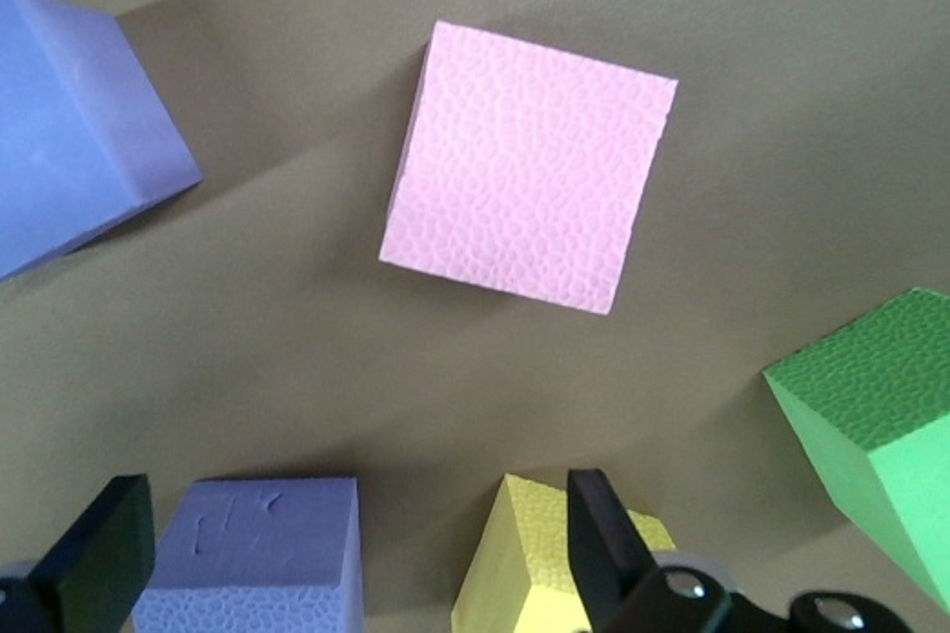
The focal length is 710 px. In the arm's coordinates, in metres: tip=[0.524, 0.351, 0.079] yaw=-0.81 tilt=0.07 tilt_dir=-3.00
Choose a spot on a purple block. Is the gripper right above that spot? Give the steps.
Purple block: pixel (253, 562)
Spot straight below the gripper: (382, 359)
Offset right in the picture: about -0.037 m
Offset up in the picture: about -0.048 m
Picture right, in the arm's axes = (cos(yaw), sin(yaw)) = (cos(-0.81), sin(-0.81)) = (0.689, -0.724)
Picture up, in the arm's axes = (-sin(yaw), cos(yaw)) = (0.724, 0.689)
Move = offset right * picture right + offset up * picture up = -0.037 * (0.689, -0.724) + (-0.048) * (0.724, 0.689) = (-0.060, -0.006) m
Goal = tip + move = (0.524, 0.351) + (-0.060, -0.006) = (0.464, 0.345) m
Distance to move = sqrt((-0.060)^2 + (-0.006)^2) = 0.060 m
Lined up (within 0.02 m)? 0.060 >= 0.02, so no
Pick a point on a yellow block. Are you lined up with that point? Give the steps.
Yellow block: pixel (539, 582)
Spot straight below the gripper: (382, 359)
Offset right in the picture: about 0.047 m
Offset up in the picture: about -0.048 m
Picture right, in the arm's axes = (cos(yaw), sin(yaw)) = (cos(-0.81), sin(-0.81)) = (0.689, -0.724)
Picture up, in the arm's axes = (-sin(yaw), cos(yaw)) = (0.724, 0.689)
Move = offset right * picture right + offset up * picture up = 0.047 * (0.689, -0.724) + (-0.048) * (0.724, 0.689) = (-0.002, -0.067) m
Goal = tip + move = (0.524, 0.351) + (-0.002, -0.067) = (0.522, 0.284) m
Distance to move = sqrt((-0.002)^2 + (-0.067)^2) = 0.067 m
Lined up (within 0.02 m)? 0.067 >= 0.02, so no
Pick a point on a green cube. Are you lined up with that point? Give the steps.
Green cube: pixel (903, 435)
Spot straight below the gripper: (382, 359)
Offset right in the picture: about 0.144 m
Offset up in the picture: about -0.001 m
Picture right, in the arm's axes = (cos(yaw), sin(yaw)) = (cos(-0.81), sin(-0.81)) = (0.689, -0.724)
Picture up, in the arm's axes = (-sin(yaw), cos(yaw)) = (0.724, 0.689)
Move = offset right * picture right + offset up * picture up = 0.144 * (0.689, -0.724) + (-0.001) * (0.724, 0.689) = (0.098, -0.105) m
Goal = tip + move = (0.524, 0.351) + (0.098, -0.105) = (0.622, 0.246) m
Distance to move = sqrt(0.098^2 + (-0.105)^2) = 0.144 m
Lined up (within 0.02 m)? 0.144 >= 0.02, so no
